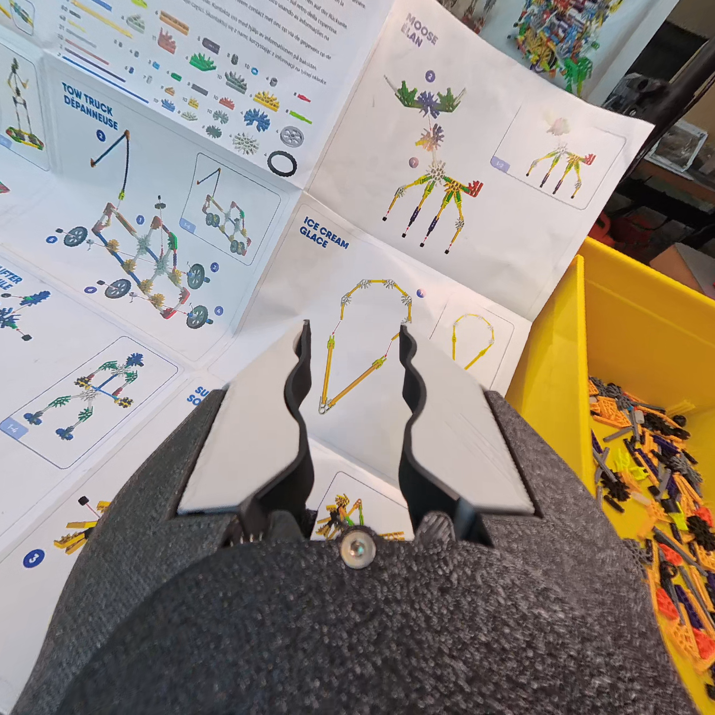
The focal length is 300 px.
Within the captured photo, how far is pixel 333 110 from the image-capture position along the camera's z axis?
197 millimetres

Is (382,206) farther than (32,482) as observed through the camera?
Yes

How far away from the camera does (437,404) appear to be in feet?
0.291

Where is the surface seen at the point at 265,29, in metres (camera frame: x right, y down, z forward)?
(-0.058, -0.207, 0.190)

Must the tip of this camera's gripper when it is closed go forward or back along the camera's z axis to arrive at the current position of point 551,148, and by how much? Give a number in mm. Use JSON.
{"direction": "forward", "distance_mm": 50}

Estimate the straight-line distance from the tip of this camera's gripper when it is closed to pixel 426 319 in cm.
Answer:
7.2

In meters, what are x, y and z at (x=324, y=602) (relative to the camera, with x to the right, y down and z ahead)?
(-0.005, 0.037, 0.045)

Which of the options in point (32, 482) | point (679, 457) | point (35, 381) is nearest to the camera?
point (32, 482)

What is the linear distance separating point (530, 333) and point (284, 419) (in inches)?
8.20

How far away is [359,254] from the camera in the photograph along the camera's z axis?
0.217 m

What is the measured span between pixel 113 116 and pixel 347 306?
0.203 meters

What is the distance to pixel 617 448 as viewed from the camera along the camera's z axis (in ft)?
0.827

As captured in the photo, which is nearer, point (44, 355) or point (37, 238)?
point (44, 355)

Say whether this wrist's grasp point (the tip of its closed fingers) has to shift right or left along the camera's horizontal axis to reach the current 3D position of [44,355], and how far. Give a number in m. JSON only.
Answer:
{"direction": "left", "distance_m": 0.186}

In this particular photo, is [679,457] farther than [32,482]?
Yes

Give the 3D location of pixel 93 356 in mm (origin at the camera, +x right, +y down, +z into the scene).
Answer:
(-164, -1, 186)

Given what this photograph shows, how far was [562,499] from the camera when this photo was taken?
0.064 meters

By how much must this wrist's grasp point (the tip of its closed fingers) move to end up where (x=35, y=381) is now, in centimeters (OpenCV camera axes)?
(-18.2, 2.8, 1.7)

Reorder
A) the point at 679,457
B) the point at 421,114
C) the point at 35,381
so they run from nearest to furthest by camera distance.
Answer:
the point at 35,381, the point at 421,114, the point at 679,457

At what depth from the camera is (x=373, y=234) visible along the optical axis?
22.1 centimetres

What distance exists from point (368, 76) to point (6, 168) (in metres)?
0.279

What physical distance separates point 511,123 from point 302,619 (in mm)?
274

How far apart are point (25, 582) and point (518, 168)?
0.345 meters

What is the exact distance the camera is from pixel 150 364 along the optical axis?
0.632ft

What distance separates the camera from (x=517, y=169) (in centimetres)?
20.4

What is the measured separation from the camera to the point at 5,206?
211mm

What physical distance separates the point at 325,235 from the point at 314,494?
0.554 feet
